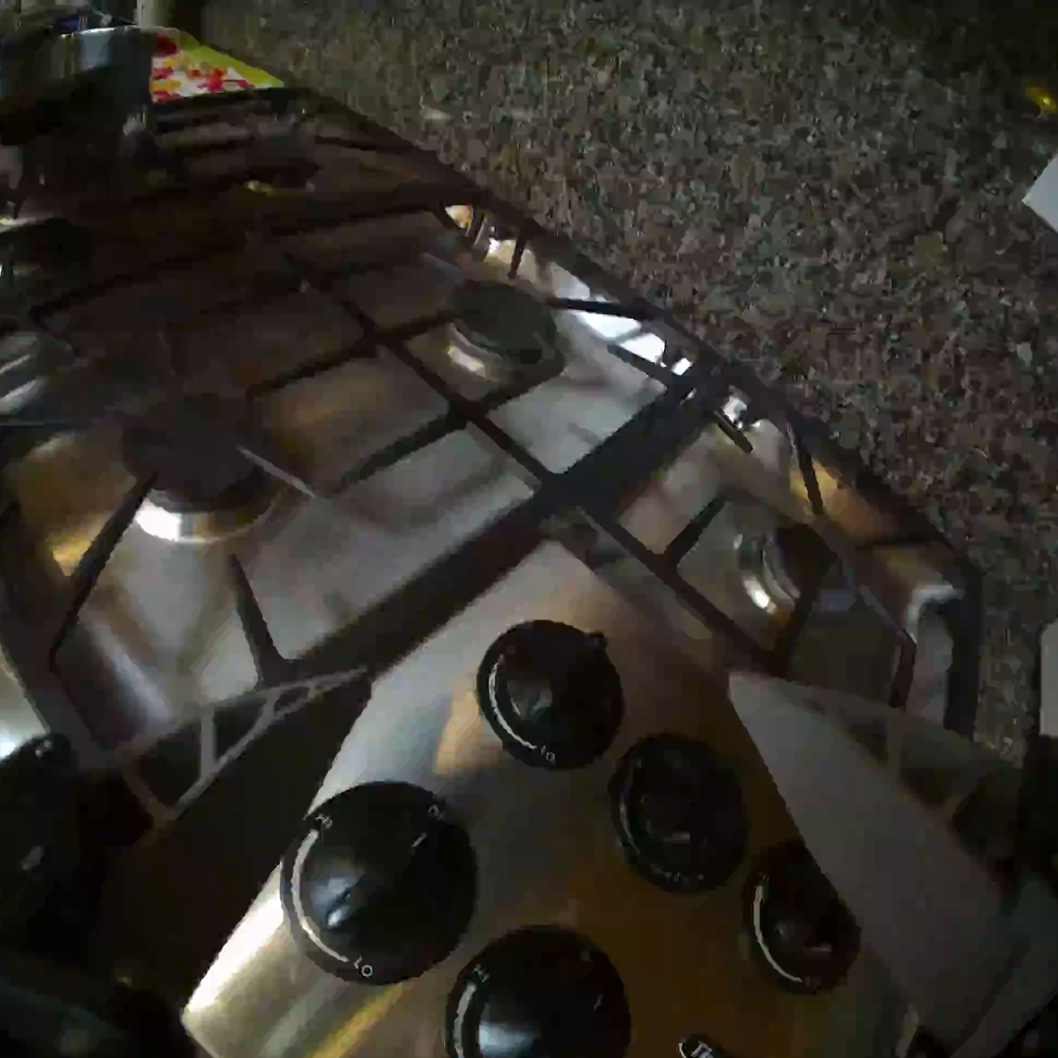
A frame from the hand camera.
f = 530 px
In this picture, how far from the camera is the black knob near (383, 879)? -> 17.1 centimetres
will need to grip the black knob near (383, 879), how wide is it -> 6.9 centimetres
